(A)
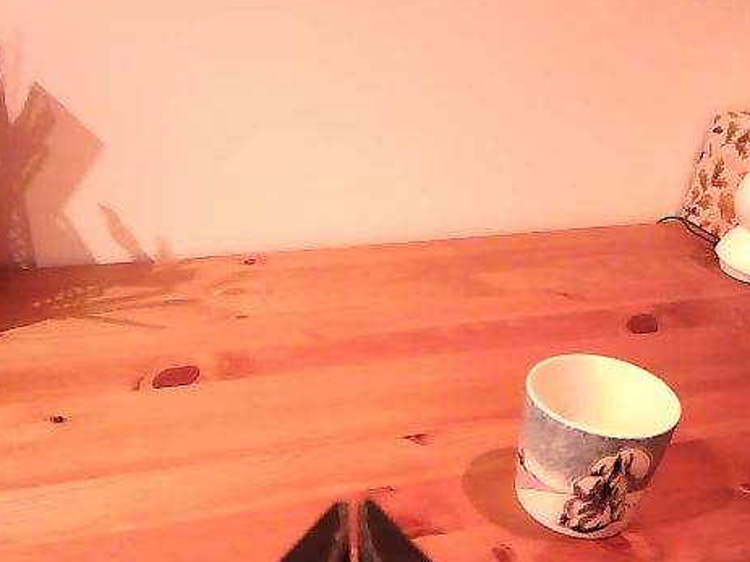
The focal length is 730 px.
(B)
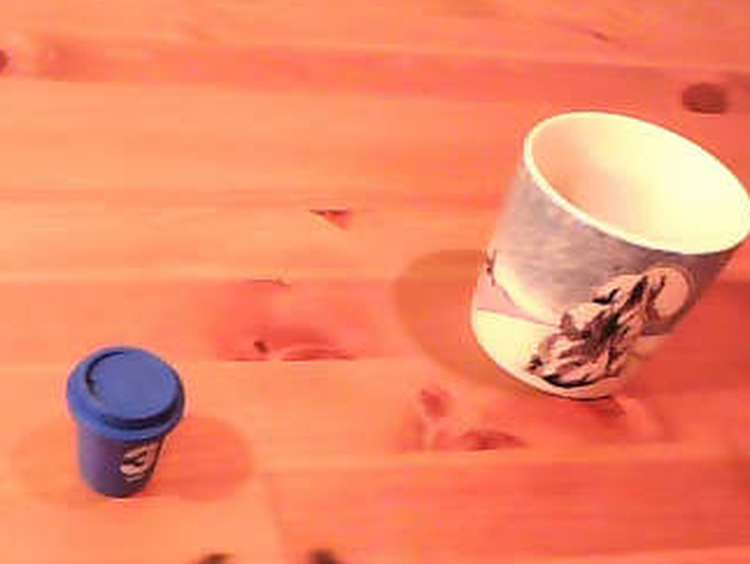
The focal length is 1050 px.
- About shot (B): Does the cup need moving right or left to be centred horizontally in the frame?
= left
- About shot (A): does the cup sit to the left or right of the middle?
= right
